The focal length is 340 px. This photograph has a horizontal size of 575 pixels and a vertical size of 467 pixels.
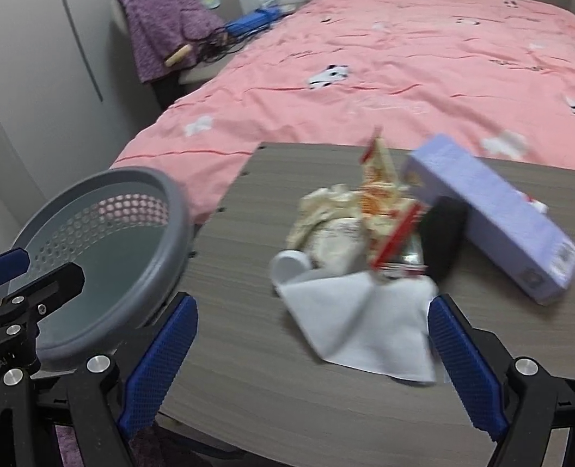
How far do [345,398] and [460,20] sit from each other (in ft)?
4.494

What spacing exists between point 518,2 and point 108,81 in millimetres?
2261

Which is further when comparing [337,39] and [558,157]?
[337,39]

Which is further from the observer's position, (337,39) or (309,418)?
(337,39)

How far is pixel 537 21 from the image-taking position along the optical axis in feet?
3.287

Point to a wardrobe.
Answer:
(13,34)

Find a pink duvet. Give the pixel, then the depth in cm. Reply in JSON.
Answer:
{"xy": [422, 78], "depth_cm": 59.7}

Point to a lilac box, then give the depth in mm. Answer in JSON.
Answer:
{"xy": [493, 214], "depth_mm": 198}

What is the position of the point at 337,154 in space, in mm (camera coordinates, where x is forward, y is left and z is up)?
(356, -55, 86)

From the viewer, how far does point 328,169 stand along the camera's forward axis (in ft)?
1.126

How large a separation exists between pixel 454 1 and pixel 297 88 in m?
1.395

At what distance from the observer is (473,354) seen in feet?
0.251

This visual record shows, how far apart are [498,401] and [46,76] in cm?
153.4

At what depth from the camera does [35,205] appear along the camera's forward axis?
1.165 metres

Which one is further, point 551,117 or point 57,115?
point 57,115

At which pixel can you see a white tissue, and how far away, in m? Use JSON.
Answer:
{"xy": [367, 323], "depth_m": 0.202}

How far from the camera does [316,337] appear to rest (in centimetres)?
20.5

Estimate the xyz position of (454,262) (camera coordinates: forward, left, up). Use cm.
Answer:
(23.8, -12.9, -2.4)

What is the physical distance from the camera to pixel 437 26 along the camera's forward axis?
0.917m

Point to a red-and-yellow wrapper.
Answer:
(384, 214)

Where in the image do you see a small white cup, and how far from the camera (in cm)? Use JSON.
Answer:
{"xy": [288, 268], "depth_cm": 24.1}

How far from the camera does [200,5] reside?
1247 millimetres

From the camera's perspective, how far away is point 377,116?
537 millimetres
